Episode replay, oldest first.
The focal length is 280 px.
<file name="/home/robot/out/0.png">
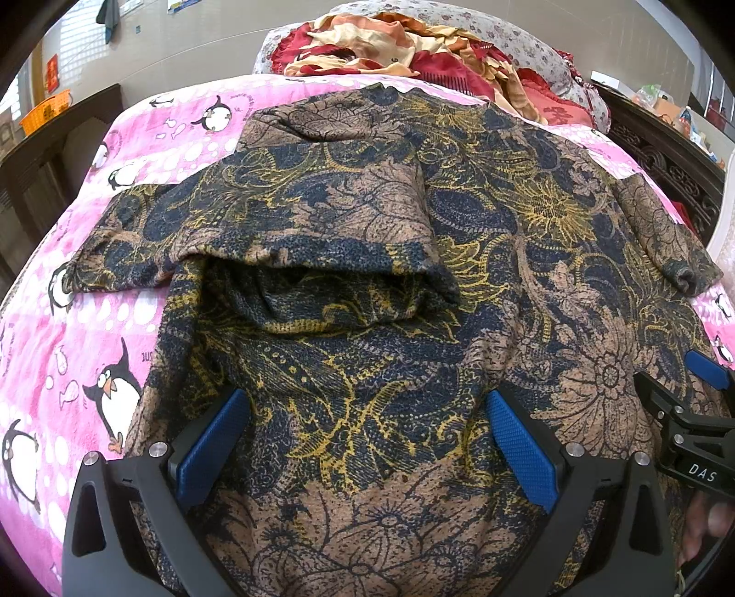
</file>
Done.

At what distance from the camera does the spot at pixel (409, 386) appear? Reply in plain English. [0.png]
Roughly 0.103m.

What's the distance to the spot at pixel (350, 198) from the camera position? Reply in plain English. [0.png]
0.139m or so.

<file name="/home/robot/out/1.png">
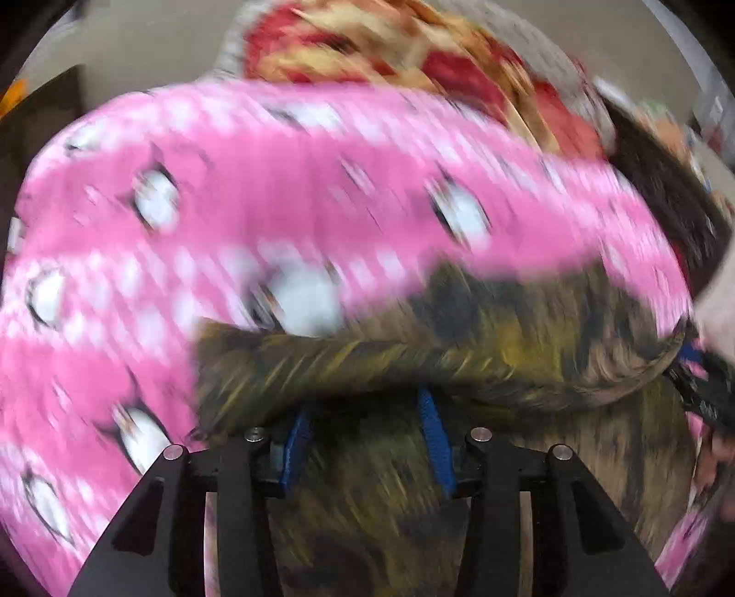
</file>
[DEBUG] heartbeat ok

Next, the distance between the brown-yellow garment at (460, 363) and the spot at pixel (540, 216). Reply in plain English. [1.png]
I get 0.142m.

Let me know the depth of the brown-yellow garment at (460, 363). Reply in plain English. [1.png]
Looks like 0.106m.

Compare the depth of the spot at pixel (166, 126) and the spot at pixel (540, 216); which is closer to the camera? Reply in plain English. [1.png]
The spot at pixel (166, 126) sits closer.

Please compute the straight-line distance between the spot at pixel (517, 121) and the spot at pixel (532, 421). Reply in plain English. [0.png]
About 0.325m apart.

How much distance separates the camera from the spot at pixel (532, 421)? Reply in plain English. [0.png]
0.077m from the camera.

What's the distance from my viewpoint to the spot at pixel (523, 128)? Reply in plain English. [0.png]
0.234m.

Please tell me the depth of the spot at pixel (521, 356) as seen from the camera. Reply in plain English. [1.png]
0.136m, roughly.

